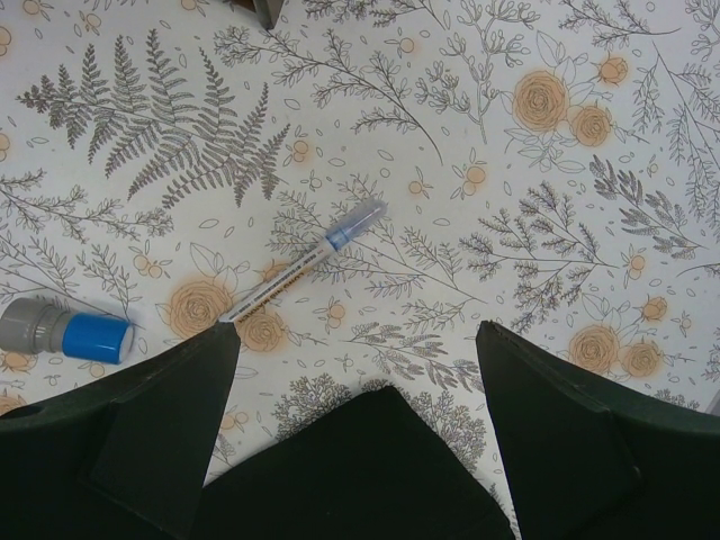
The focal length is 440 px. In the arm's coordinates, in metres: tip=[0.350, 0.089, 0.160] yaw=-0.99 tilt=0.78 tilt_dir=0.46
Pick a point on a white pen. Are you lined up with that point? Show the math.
White pen: pixel (361, 218)
Where the gripper would land if lowered vertically: (333, 281)
Gap right in the image: about 0.017 m
Gap up in the image: about 0.041 m
Image right, in the arm's axes = (cos(yaw), sin(yaw)) = (cos(-0.99), sin(-0.99)) = (0.549, -0.836)
Image up, in the arm's axes = (-sin(yaw), cos(yaw)) = (0.836, 0.549)
Move = gap right * image right + gap up * image up = 0.017 * (0.549, -0.836) + 0.041 * (0.836, 0.549) = (0.044, 0.008) m
Target = tip + move = (0.350, 0.089) + (0.044, 0.008) = (0.394, 0.097) m
Distance to move = sqrt(0.044^2 + 0.008^2) = 0.045 m
Lined up (within 0.02 m)? 0.045 >= 0.02, so no
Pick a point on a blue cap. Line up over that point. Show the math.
Blue cap: pixel (96, 338)
Where the gripper would land if lowered vertically: (333, 281)
Gap right in the image: about -0.142 m
Gap up in the image: about -0.028 m
Image right, in the arm's axes = (cos(yaw), sin(yaw)) = (cos(-0.99), sin(-0.99)) = (0.549, -0.836)
Image up, in the arm's axes = (-sin(yaw), cos(yaw)) = (0.836, 0.549)
Move = gap right * image right + gap up * image up = -0.142 * (0.549, -0.836) + (-0.028) * (0.836, 0.549) = (-0.101, 0.103) m
Target = tip + move = (0.350, 0.089) + (-0.101, 0.103) = (0.249, 0.192) m
Distance to move = sqrt((-0.101)^2 + 0.103^2) = 0.144 m
Already lined up (within 0.02 m)? 0.144 >= 0.02, so no
